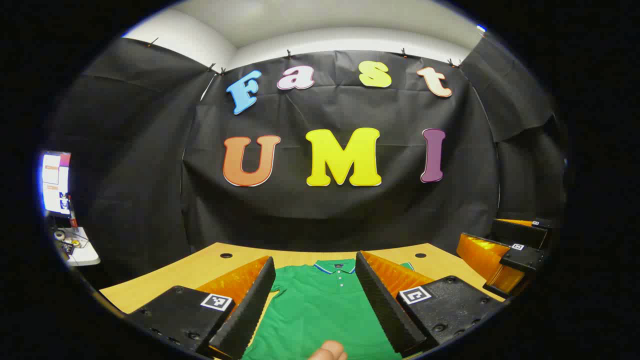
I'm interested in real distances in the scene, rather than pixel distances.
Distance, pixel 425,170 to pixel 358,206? 35.9 centimeters
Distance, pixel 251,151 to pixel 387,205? 68.6 centimeters
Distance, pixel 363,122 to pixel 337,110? 13.5 centimeters
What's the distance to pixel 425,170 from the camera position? 60.2 centimeters
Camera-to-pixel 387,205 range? 65.6 centimeters
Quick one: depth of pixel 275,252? 61.0 centimeters
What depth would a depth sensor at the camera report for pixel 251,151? 70.2 centimeters
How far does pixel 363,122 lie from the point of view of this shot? 64.7 centimeters
